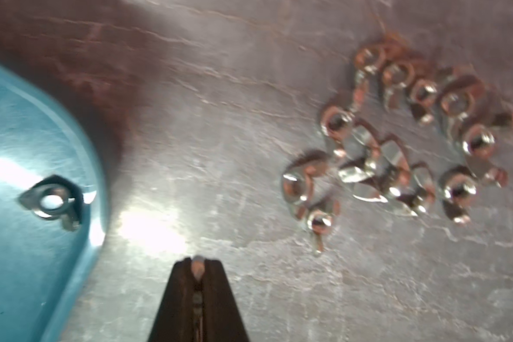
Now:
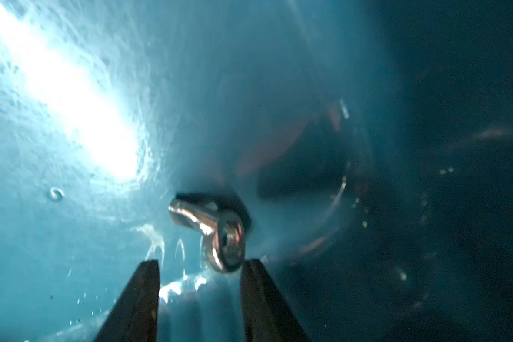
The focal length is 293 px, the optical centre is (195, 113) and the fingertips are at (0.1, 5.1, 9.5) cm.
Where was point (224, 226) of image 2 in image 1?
[40, 198]
